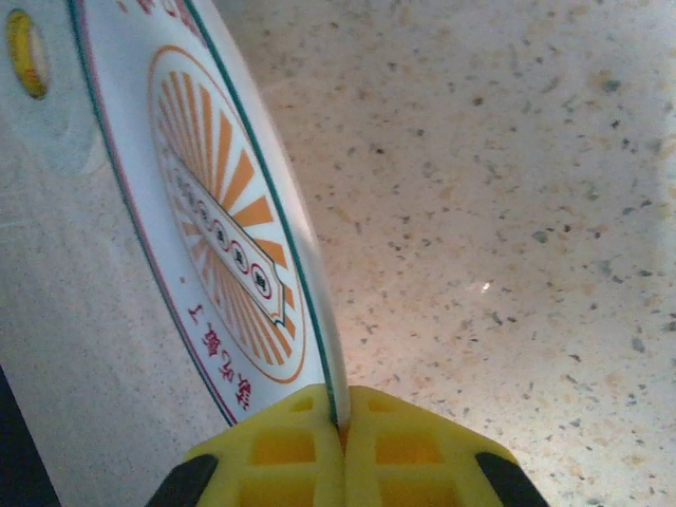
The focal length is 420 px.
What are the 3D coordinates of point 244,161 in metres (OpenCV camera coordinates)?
(-0.028, -0.028, 0.121)

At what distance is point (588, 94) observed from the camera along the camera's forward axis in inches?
3.57

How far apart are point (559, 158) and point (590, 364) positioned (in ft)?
0.178

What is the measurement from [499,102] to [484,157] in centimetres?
1.4

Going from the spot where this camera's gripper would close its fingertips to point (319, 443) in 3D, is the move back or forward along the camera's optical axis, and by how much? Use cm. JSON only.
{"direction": "back", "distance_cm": 2.5}

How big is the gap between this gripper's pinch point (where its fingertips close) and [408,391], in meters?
0.059

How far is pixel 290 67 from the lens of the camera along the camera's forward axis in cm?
13.2

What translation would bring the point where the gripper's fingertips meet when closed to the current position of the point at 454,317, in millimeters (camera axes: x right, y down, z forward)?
(34, -16, 33)

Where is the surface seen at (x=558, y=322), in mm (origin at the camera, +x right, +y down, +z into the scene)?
(58, 17, 109)

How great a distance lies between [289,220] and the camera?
68 millimetres

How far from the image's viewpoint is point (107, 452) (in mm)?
366

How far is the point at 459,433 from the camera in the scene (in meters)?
0.069

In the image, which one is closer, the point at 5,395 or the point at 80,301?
the point at 80,301

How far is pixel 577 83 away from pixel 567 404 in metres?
0.083

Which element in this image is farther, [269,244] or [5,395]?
[5,395]

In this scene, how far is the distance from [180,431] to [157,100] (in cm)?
20.8

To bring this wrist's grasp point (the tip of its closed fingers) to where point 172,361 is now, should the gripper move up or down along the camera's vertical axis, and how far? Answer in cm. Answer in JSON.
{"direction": "down", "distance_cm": 2.6}

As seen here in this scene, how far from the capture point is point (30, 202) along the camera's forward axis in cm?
28.8

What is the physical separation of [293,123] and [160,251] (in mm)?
99

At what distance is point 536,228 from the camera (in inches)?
4.15

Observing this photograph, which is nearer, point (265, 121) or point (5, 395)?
point (265, 121)

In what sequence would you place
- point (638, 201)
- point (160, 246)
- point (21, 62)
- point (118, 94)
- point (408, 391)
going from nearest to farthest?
point (638, 201), point (408, 391), point (118, 94), point (160, 246), point (21, 62)

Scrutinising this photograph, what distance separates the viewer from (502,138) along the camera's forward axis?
10.3 cm

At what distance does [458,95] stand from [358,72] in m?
0.031

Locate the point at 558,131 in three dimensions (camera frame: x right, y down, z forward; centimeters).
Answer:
(5.1, -3.0, 9.6)

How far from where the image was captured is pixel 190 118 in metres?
0.139

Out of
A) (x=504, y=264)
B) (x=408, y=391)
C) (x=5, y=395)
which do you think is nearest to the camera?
(x=504, y=264)
